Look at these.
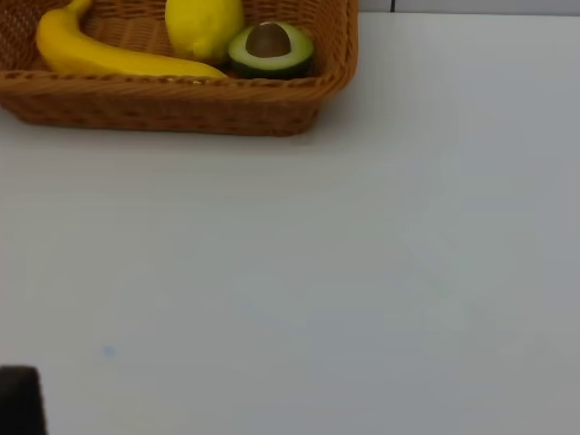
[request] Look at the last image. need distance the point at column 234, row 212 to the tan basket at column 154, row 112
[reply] approximately 0.099 meters
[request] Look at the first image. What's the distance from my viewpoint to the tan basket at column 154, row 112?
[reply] approximately 0.525 meters
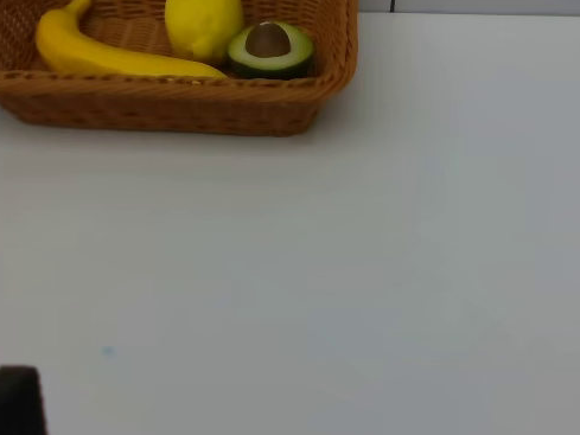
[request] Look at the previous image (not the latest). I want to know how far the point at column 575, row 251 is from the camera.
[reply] approximately 0.467 meters
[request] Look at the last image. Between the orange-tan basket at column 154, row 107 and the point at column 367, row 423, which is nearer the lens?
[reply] the point at column 367, row 423
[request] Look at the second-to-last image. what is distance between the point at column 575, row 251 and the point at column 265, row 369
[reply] approximately 0.219 meters
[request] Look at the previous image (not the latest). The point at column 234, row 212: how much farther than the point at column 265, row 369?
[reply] approximately 0.086 meters
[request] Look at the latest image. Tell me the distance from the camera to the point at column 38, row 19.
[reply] approximately 0.629 meters
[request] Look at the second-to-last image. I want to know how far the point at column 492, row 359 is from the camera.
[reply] approximately 0.412 meters
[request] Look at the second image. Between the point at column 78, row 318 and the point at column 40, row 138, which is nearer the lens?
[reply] the point at column 78, row 318
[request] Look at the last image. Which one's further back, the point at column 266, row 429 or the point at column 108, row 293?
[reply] the point at column 108, row 293
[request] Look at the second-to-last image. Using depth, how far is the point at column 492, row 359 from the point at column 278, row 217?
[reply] approximately 0.170 meters
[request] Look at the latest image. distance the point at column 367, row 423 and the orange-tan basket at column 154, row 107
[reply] approximately 0.269 meters
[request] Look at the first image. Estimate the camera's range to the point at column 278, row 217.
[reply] approximately 0.493 meters
